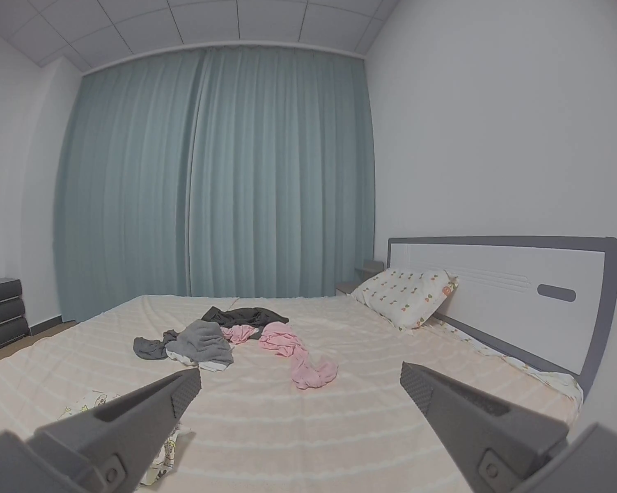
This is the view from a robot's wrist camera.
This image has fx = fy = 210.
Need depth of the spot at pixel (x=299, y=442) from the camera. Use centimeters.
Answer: 32.0
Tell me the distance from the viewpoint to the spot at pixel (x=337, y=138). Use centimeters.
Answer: 192.1
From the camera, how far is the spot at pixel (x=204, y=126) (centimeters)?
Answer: 165.0
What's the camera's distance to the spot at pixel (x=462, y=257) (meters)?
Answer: 0.921
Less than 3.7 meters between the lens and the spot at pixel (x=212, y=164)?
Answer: yes
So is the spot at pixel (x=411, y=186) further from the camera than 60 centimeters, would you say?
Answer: yes
